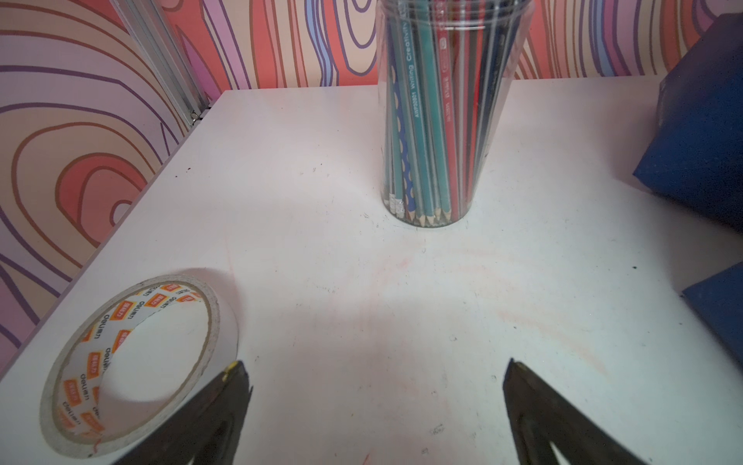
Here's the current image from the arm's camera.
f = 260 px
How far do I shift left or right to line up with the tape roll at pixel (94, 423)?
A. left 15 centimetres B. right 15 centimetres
A

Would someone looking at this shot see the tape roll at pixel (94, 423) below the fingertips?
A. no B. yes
B

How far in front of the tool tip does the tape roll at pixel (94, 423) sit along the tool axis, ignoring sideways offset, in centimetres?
2 centimetres

